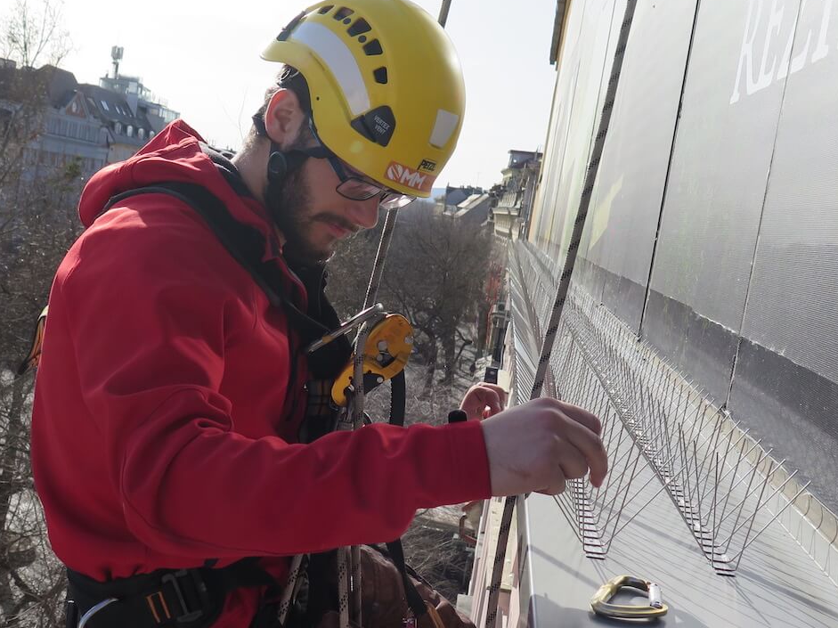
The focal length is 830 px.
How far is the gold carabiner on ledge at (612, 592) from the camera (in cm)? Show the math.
Opposite edges: (590, 600), (668, 607)
Real size ≈ 18.4 cm
Size in the image = sqrt((668 - 590)^2 + (607 - 600)^2) = 78 px
Depth = focal length * real size / size in the image = 830 * 18.4 / 78 = 195.8 cm
